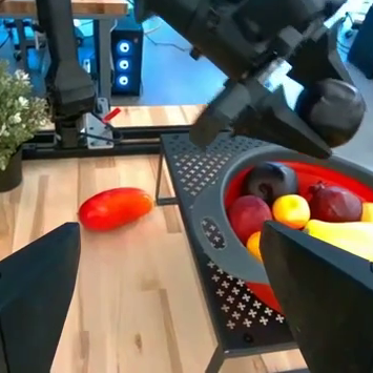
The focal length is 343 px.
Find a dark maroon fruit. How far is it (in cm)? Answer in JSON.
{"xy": [333, 108], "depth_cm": 26.5}
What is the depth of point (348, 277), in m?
0.07
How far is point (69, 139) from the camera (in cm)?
65.6
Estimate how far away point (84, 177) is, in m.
0.64
